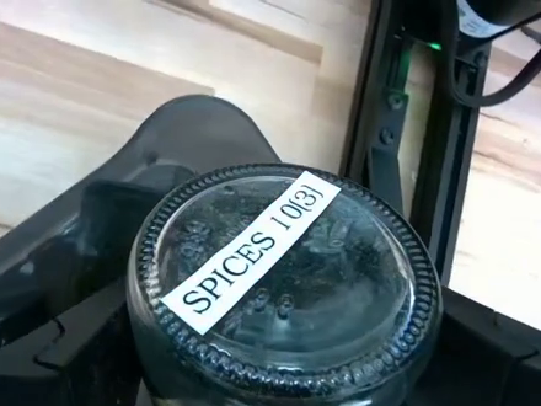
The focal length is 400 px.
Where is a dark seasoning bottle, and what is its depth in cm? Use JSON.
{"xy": [299, 373], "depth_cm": 6.4}
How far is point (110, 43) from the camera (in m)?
0.203
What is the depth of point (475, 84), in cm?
23.6
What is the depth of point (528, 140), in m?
0.279
